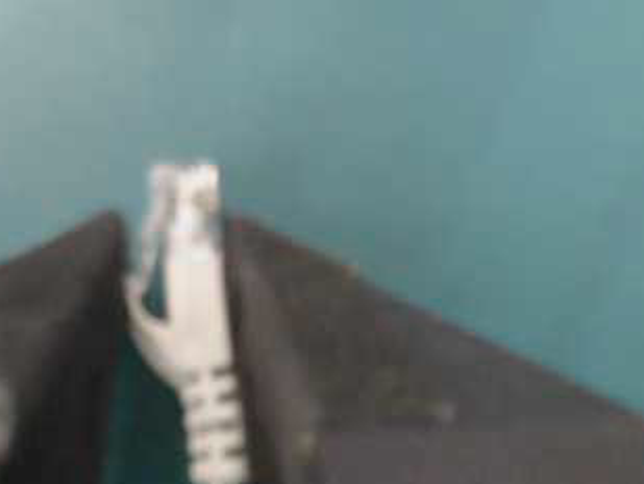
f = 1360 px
What depth would a depth sensor at the camera report for the surface at (405, 201)?
(A) 6.7 inches
(B) 3.4 inches
(C) 4.8 inches
(A) 6.7 inches
In the actual world, the surface at (305, 19) is how far from the surface at (388, 190)? (in inches)
1.0 inches
Are the camera and the surface at (501, 101) separated by more than 4.3 inches?
(A) Yes
(B) No
(A) Yes
Could you estimate how far the surface at (574, 368) is from the camera?
(A) 10.9 inches
(B) 6.6 inches
(B) 6.6 inches
Tell me how far into the scene the surface at (436, 234) sits, measured from the camera.
(A) 21.9 inches
(B) 3.7 inches
(C) 6.7 inches
(D) 12.1 inches
(C) 6.7 inches
Please report the distance between the lens and the surface at (388, 190).
(A) 6.7 inches
(B) 14.1 inches
(A) 6.7 inches
How far is it from the surface at (405, 201) over to the surface at (501, 101)?
(A) 0.7 inches
(B) 1.3 inches
(A) 0.7 inches
